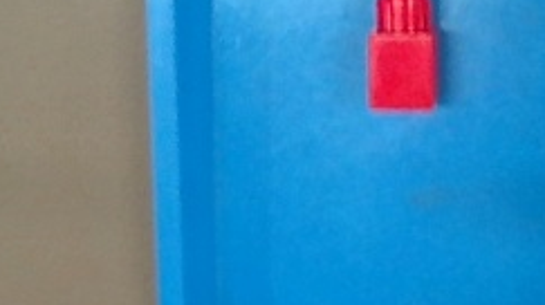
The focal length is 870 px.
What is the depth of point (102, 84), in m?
0.459
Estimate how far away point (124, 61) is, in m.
0.455
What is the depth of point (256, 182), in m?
0.463
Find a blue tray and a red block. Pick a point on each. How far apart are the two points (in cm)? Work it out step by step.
Blue tray: pixel (176, 79), depth ≈ 42.5 cm
Red block: pixel (400, 52), depth ≈ 40.8 cm
Offset across the image ≈ 11.0 cm
Depth offset = 42.5 − 40.8 = 1.7 cm
Distance = √(offset across the image² + depth offset²) = √(11.0² + 1.7²) = 11.1 cm
